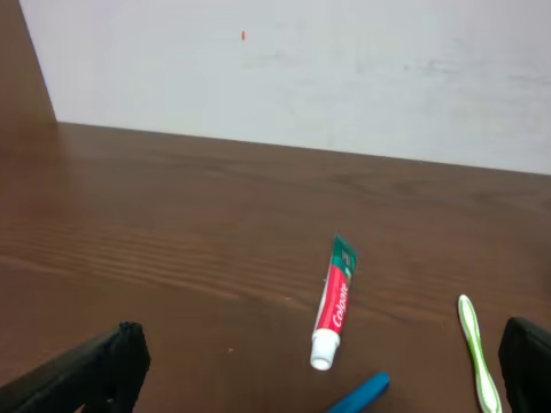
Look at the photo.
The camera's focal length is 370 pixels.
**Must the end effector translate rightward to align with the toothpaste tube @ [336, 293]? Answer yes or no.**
Yes

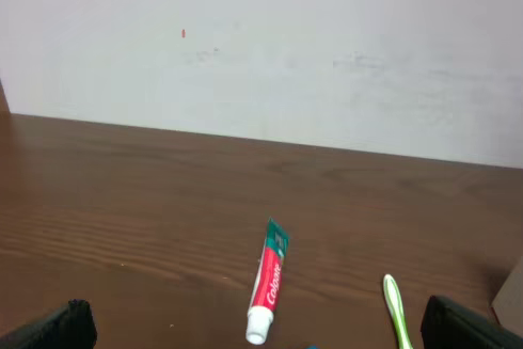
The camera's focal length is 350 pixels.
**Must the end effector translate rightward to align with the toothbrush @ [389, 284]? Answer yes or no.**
Yes

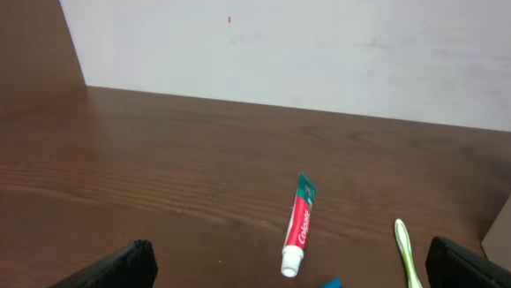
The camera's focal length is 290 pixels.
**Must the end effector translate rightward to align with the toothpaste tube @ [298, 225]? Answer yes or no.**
Yes

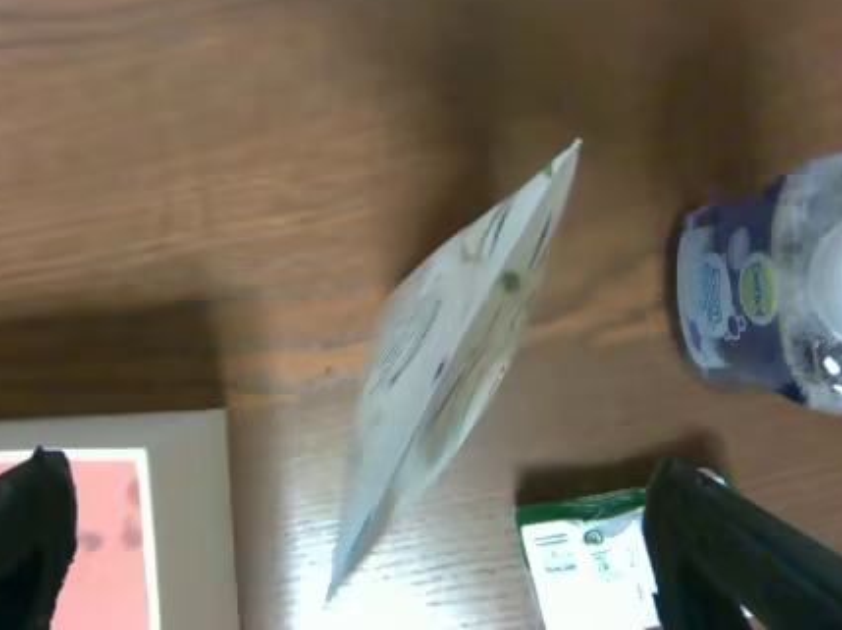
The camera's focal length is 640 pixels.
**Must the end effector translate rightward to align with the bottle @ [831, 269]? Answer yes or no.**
Yes

